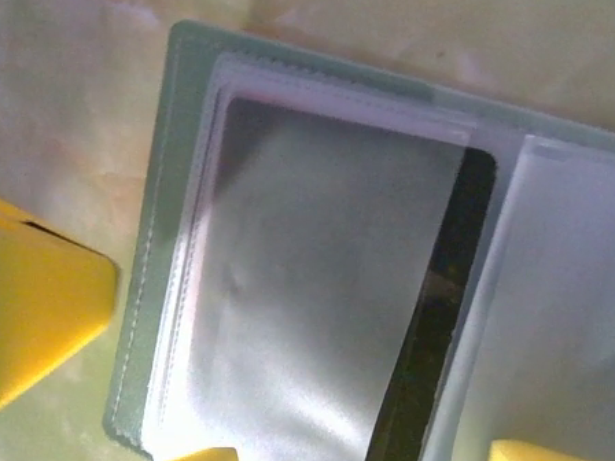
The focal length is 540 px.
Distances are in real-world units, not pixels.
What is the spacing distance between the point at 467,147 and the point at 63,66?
0.114 meters

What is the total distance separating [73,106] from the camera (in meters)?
0.150

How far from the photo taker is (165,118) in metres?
0.133

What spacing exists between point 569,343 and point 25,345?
9.6cm

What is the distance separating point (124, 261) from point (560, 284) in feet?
0.355

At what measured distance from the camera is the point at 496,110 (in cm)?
9.0

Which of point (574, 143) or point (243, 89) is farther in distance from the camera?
point (243, 89)

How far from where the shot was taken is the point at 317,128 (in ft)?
0.348

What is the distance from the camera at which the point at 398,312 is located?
0.098 metres

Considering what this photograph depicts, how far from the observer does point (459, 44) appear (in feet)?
0.308

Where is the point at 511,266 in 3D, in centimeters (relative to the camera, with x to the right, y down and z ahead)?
(3.5, 0.6, 8.9)

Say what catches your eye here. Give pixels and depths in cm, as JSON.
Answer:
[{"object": "dark rectangular credit card", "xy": [422, 340], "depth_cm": 9.7}]

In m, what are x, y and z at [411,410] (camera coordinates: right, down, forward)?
(0.020, 0.034, 0.099)

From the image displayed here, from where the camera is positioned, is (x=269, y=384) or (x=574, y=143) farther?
(x=269, y=384)

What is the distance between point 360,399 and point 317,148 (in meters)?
0.050

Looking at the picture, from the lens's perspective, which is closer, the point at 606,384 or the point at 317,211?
the point at 606,384

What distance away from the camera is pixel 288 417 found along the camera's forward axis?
113mm

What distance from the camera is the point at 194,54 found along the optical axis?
0.125 metres
